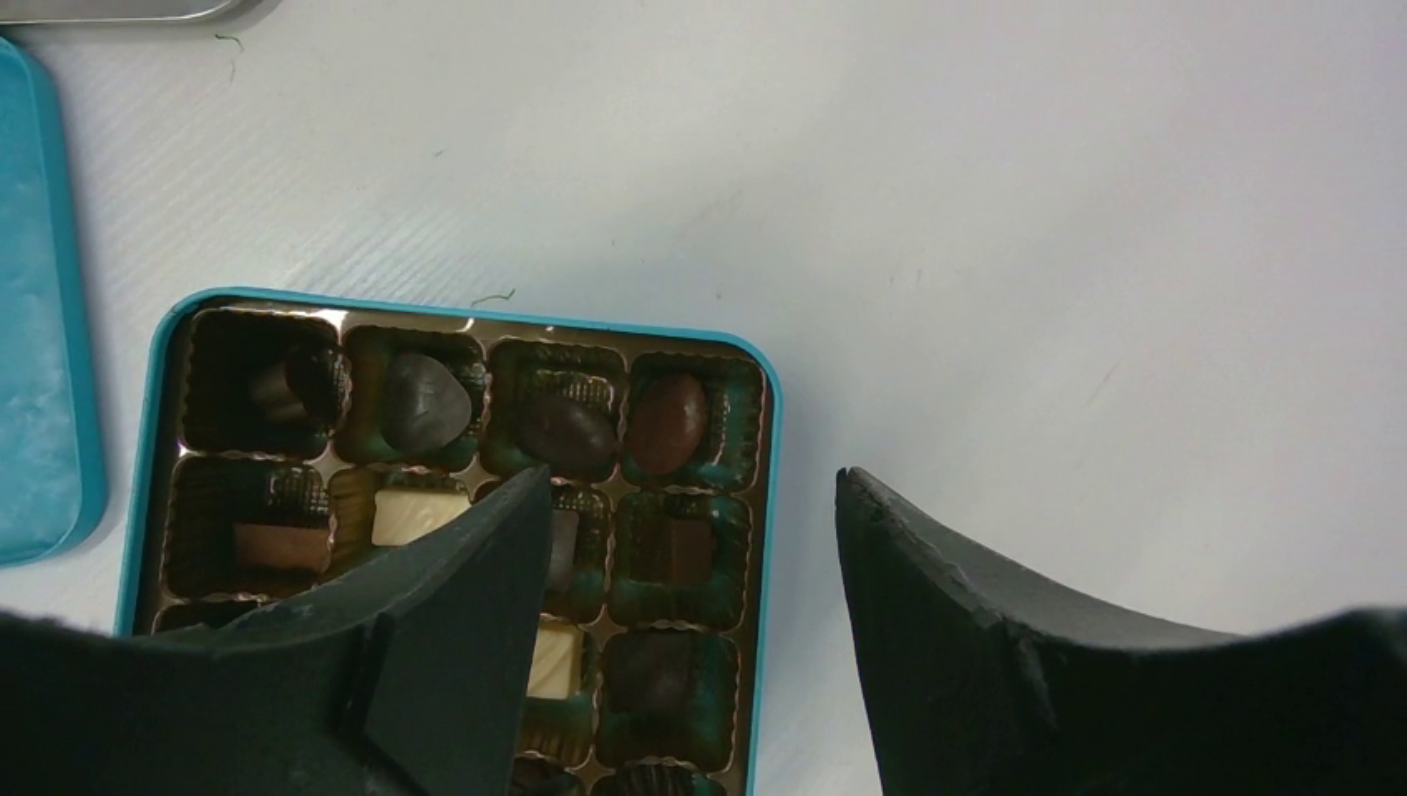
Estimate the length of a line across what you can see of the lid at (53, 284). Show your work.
Actual size ≈ 16.4 cm
Edge pixels: (53, 90), (53, 553)
Size in the image = 553 − 90 = 463 px
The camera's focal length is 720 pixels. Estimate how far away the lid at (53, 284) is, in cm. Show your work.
Distance = focal length × actual size ÷ size in the image = 720 × 16.4 ÷ 463 = 25.5 cm
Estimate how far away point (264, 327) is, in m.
0.21
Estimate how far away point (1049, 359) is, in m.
0.28
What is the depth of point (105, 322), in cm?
25.3
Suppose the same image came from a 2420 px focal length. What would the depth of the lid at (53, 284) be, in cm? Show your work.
Distance = focal length × actual size ÷ size in the image = 2420 × 16.4 ÷ 463 = 85.7 cm
